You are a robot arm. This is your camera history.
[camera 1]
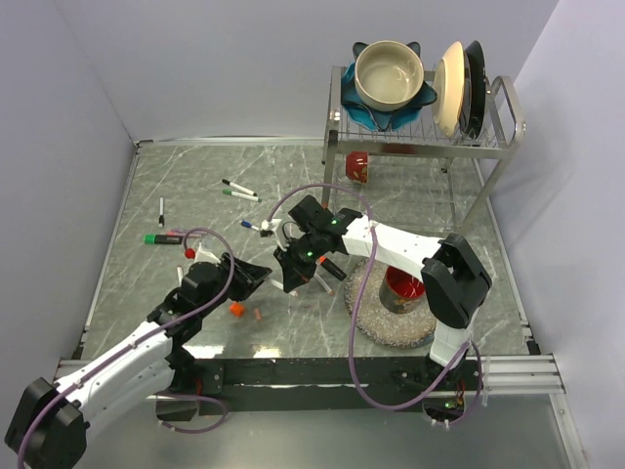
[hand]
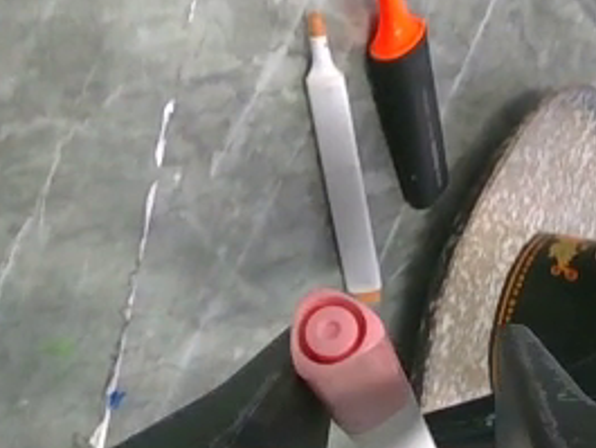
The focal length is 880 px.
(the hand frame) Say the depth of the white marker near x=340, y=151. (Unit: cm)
30.3 cm.
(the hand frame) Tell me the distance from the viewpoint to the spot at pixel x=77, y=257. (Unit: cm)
23.5 cm.
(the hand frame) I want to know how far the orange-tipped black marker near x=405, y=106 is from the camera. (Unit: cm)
32.5 cm.
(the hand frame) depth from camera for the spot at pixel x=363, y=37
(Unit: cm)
31.7 cm.
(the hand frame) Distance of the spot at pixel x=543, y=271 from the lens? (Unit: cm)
43.3 cm.
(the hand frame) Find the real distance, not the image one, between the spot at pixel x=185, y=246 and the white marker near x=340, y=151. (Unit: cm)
6.8 cm.
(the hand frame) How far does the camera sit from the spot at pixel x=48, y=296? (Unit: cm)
23.0 cm.
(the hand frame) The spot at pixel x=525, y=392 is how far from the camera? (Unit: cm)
10.5 cm.
